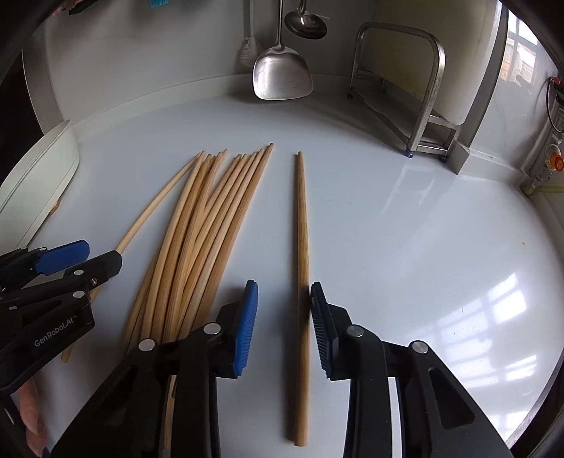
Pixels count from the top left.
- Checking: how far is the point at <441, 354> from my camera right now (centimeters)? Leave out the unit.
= 10.1
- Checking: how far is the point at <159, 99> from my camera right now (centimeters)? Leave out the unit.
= 30.8
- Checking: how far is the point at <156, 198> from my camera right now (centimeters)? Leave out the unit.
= 17.0
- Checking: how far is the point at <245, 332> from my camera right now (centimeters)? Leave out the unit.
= 8.2
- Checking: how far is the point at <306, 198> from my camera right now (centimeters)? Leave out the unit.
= 17.3
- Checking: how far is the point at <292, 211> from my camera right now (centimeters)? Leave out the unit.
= 16.5
